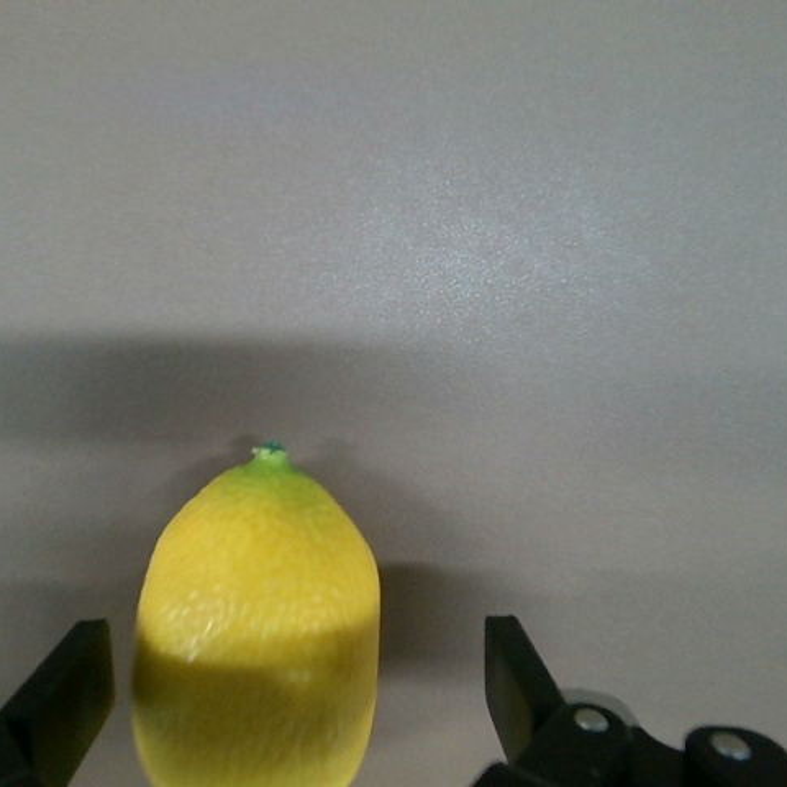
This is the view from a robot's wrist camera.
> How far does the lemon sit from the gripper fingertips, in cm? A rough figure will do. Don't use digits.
four centimetres
